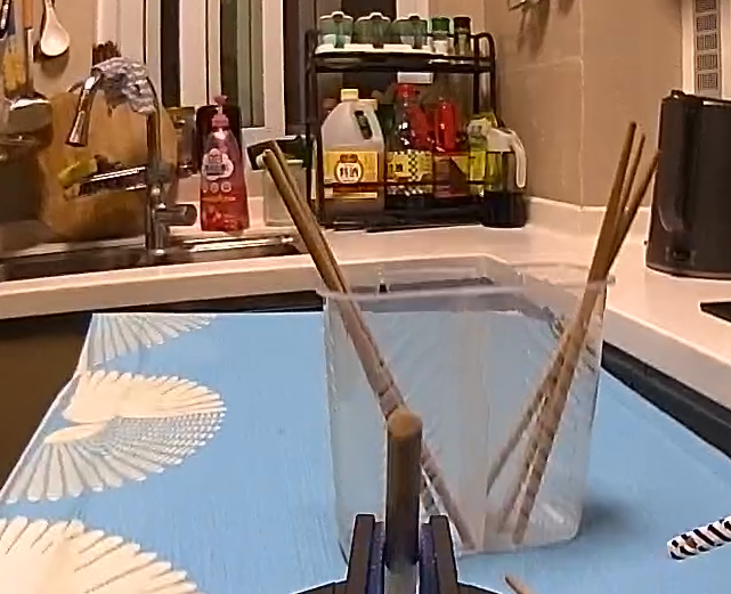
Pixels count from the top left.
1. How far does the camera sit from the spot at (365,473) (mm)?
354 millimeters
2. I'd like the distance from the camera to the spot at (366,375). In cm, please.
34.1 centimeters
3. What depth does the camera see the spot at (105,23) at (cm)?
144.2 centimeters
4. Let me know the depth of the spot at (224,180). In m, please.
1.428 meters
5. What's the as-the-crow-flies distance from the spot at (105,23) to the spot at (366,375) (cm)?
142.0 centimeters
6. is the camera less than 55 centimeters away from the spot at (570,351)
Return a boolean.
true
